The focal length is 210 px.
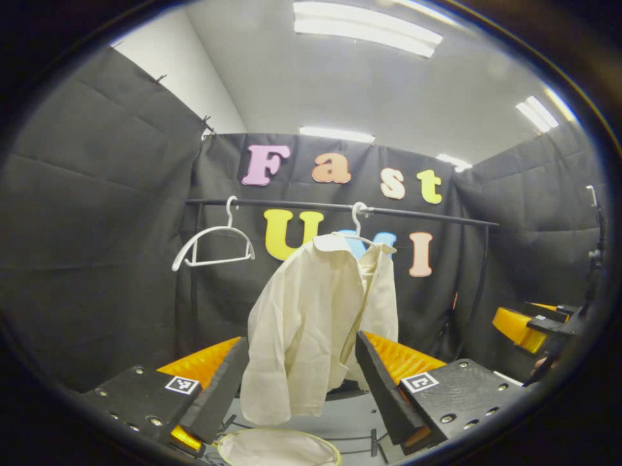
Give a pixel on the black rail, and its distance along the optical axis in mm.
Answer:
[435,217], 509 mm

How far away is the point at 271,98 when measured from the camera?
205.3 centimetres

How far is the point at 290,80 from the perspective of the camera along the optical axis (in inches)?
68.29

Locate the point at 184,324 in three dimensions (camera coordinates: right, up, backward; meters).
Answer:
(-0.724, -0.606, -0.929)

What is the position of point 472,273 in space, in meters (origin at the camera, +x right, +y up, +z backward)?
(0.904, -0.248, -0.878)

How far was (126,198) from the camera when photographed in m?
0.63

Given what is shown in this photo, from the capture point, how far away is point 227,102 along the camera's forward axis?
6.060 ft

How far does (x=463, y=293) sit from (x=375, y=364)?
3.841ft

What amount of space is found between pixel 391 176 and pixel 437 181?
294 millimetres

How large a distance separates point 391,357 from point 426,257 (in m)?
1.07

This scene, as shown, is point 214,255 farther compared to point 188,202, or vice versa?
point 214,255

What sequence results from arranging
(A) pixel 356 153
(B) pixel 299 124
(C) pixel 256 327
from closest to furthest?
(C) pixel 256 327
(A) pixel 356 153
(B) pixel 299 124

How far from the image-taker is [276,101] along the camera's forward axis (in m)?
2.12

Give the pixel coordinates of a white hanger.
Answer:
[359, 223]

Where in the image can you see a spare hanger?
[212,246]

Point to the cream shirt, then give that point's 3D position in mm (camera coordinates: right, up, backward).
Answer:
[311, 323], at (4, -221, -404)

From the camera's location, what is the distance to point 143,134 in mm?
663

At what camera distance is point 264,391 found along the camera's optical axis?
1.062 ft

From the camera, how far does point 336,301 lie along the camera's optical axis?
17.46 inches

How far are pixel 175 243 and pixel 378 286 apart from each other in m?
1.05

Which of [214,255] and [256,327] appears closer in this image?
[256,327]
